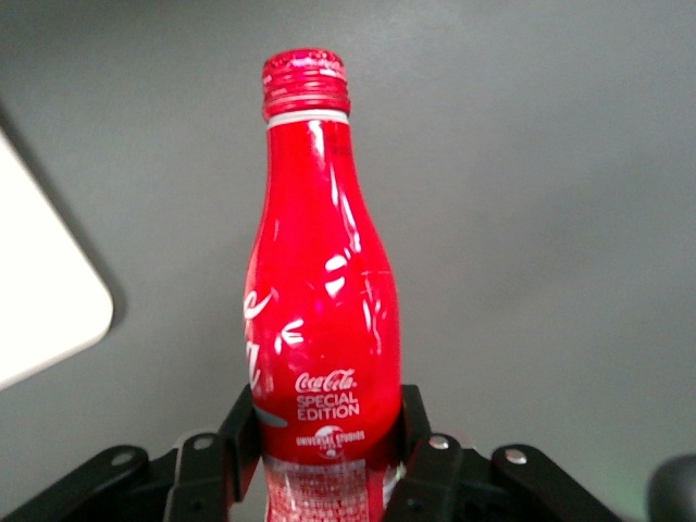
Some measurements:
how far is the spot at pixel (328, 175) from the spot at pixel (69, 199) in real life 35.2 centimetres
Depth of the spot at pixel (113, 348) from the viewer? 39.9 centimetres
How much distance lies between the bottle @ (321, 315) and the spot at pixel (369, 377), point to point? 2.2 centimetres
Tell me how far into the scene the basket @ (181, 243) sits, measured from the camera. I'd need a view that shows the basket, and this one doesn't.
